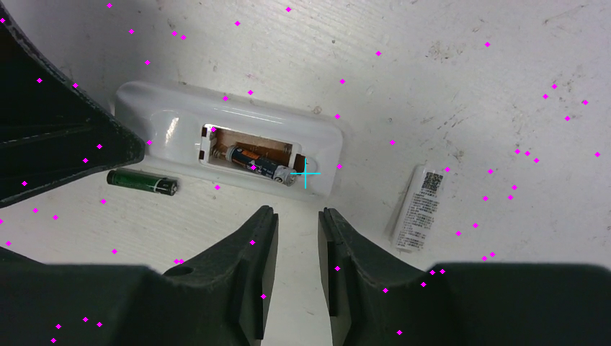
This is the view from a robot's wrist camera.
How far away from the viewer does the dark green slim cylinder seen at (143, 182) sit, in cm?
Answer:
20.0cm
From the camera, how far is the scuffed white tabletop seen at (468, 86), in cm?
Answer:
17.8cm
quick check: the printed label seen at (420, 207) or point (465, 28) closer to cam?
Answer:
Point (465, 28)
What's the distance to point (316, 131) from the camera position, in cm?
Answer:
18.0cm
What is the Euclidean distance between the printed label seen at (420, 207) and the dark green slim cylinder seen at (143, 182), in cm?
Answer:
17.8cm
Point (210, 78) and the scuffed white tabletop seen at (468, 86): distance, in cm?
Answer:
15.0cm
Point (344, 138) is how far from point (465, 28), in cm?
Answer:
8.9cm
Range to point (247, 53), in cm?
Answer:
17.9cm
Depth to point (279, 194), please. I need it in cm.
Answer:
20.3cm
